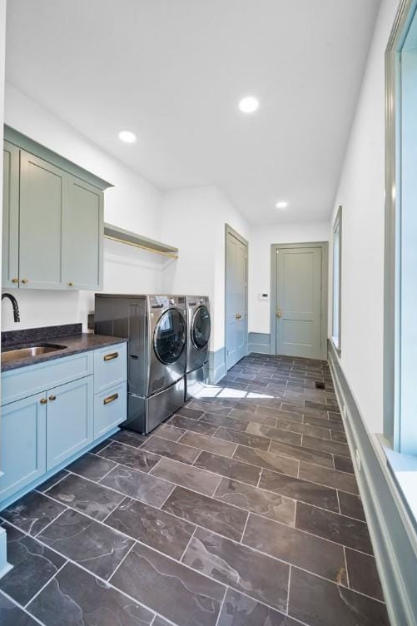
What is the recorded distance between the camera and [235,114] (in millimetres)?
2162

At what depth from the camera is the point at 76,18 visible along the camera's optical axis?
1.45 m

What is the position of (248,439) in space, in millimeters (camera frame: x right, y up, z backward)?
(349, -1106, -2236)

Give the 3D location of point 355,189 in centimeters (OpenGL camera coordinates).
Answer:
(116, 97, -201)

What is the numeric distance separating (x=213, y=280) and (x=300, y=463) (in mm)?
2294

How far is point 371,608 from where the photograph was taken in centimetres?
102

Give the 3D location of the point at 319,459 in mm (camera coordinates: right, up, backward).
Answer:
(858, -1141, -1982)

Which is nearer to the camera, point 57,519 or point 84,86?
point 57,519

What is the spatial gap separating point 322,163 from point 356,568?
11.2 feet

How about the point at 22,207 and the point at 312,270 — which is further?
the point at 312,270

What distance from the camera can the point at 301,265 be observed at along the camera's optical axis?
514cm

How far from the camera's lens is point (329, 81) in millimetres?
1826

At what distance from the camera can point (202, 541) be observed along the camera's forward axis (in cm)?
130

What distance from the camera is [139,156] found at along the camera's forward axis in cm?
286

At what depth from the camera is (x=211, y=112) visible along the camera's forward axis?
2.15 m

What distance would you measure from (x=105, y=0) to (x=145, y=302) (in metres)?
1.79

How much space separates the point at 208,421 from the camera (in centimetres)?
253

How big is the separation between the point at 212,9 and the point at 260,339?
15.6 feet

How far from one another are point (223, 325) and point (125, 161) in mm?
2440

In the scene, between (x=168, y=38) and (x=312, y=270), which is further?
(x=312, y=270)

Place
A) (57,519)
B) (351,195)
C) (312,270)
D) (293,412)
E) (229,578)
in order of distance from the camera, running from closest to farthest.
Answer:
(229,578), (57,519), (351,195), (293,412), (312,270)

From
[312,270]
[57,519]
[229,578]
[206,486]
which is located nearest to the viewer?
[229,578]

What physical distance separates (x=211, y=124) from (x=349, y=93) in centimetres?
110
